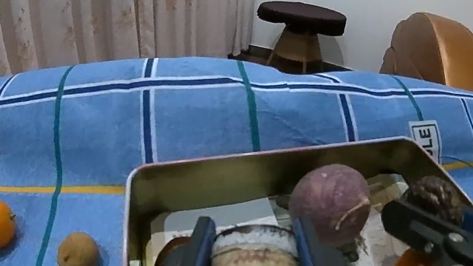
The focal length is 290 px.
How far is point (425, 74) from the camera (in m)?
1.065
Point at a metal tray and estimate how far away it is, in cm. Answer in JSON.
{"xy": [263, 156], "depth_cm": 16.8}
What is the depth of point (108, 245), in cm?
15.7
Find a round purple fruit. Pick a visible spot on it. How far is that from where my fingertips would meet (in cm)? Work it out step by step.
Where the fingertips would meet: at (253, 227), depth ≈ 13.1 cm
Round purple fruit: at (331, 203), depth ≈ 14.2 cm
Ahead = object depth − fingertip depth = 14.2 − 13.1 = 1.1 cm
Right of the fingertips ≈ 4.0 cm
Down from the fingertips ≈ -0.9 cm
Total distance = √(ahead² + right² + down²) = √(1.1² + 4.0² + (-0.9)²) = 4.2 cm
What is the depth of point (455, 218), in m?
0.109
